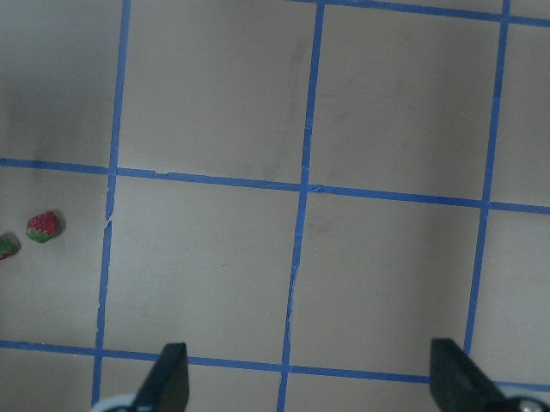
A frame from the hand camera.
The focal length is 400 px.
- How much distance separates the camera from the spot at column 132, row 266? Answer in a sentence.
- The camera is separated from the spot at column 132, row 266 by 51.3 centimetres.
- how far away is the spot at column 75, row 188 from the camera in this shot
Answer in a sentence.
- The picture puts the spot at column 75, row 188 at a depth of 50.6 centimetres.
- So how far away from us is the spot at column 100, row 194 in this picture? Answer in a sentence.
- The spot at column 100, row 194 is at a depth of 50.7 centimetres.
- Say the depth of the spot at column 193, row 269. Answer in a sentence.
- Seen from the camera, the spot at column 193, row 269 lies at a depth of 51.4 centimetres.
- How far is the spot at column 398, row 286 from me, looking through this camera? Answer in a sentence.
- The estimated depth of the spot at column 398, row 286 from the camera is 51.9 centimetres.
